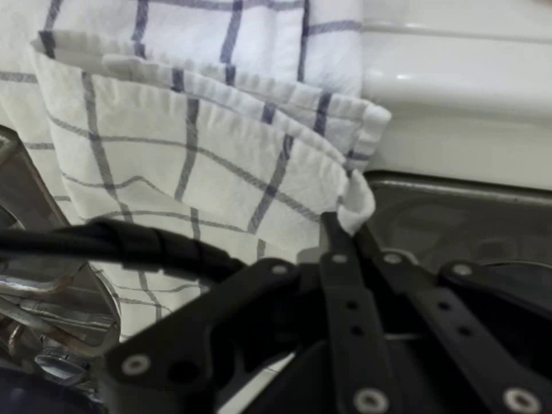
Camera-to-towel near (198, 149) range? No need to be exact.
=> About 17 cm.
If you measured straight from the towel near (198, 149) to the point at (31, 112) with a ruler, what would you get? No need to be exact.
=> Around 8 cm.
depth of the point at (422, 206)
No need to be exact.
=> 20 cm or so.
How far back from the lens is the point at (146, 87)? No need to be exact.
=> The camera is 16 cm from the point at (146, 87).
